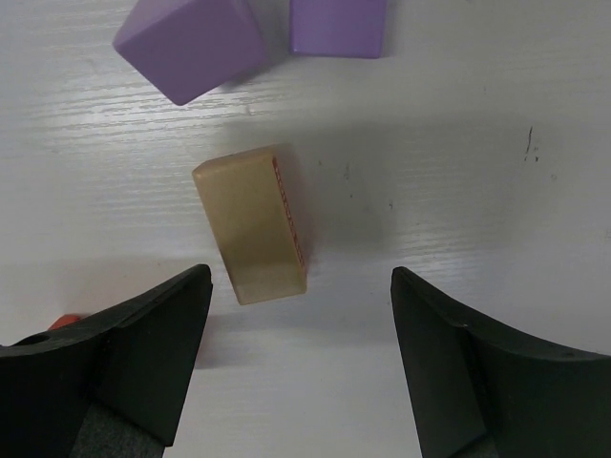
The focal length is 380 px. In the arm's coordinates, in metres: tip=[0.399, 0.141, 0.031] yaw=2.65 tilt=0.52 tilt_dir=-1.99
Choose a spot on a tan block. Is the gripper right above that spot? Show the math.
Tan block: at (250, 224)
Spot straight below the gripper: (299, 274)
Gap right in the picture ≈ -0.017 m
Gap up in the picture ≈ 0.021 m
Picture right, in the arm's axes = (cos(yaw), sin(yaw)) = (cos(2.65), sin(2.65)) = (-0.882, 0.472)
Picture up, in the arm's axes = (-sin(yaw), cos(yaw)) = (-0.472, -0.882)
Move = gap right × picture right + gap up × picture up = -0.017 × (-0.882, 0.472) + 0.021 × (-0.472, -0.882) = (0.005, -0.027) m
Target = tip + move = (0.399, 0.141) + (0.005, -0.027) = (0.404, 0.114) m
Distance to move = √(0.005² + (-0.027)²) = 0.027 m
Lined up (within 0.02 m)? 0.027 ≥ 0.02, so no
